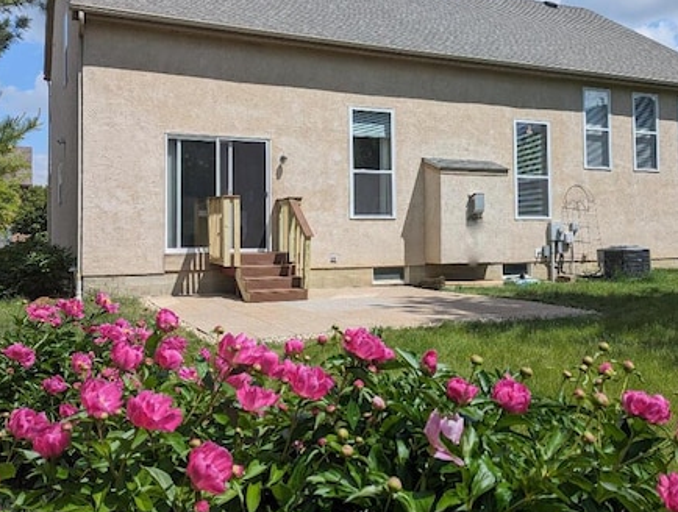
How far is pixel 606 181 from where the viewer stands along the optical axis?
13758 millimetres

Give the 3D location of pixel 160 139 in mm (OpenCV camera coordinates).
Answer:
(-2687, -1765, 10382)

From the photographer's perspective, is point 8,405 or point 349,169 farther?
point 349,169

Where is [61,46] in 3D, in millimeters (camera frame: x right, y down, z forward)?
(-5510, -4199, 13720)

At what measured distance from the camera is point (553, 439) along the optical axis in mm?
1494

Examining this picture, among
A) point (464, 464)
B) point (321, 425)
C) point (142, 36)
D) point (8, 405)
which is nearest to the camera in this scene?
point (464, 464)

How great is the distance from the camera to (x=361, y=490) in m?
1.41

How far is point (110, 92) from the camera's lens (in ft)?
33.0

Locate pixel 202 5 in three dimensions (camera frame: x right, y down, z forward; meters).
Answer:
(-2.19, -4.04, 10.89)

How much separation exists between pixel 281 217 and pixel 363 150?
6.54 ft

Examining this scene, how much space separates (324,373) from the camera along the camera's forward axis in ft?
5.74

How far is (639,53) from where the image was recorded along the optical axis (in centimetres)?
1525

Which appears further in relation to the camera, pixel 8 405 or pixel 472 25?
pixel 472 25

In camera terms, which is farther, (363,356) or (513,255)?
(513,255)

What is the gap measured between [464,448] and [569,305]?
7827 millimetres

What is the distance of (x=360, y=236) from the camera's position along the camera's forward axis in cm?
1170

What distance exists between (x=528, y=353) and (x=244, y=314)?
13.4 feet

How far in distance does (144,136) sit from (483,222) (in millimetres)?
5849

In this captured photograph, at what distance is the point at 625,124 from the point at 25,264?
11671 millimetres

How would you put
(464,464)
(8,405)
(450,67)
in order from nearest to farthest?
(464,464) < (8,405) < (450,67)

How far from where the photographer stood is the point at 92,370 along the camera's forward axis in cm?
288

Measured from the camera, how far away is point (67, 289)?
1057 cm

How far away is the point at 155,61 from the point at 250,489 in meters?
9.84
